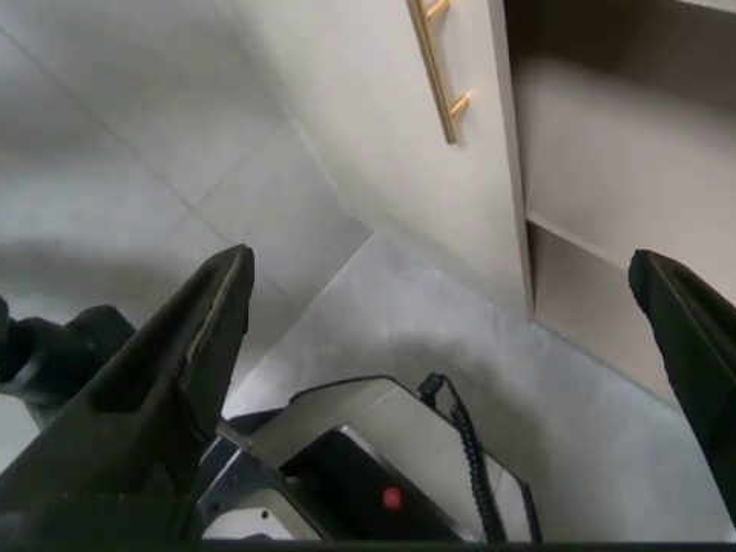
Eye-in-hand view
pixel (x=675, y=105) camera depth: 572 mm
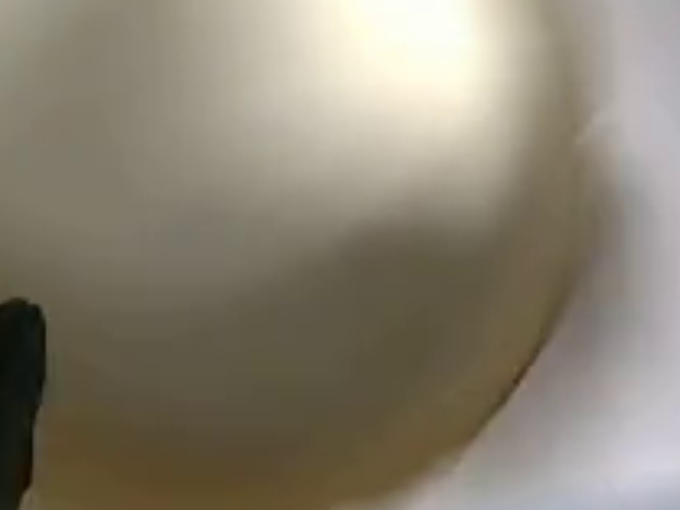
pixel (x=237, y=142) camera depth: 231 mm
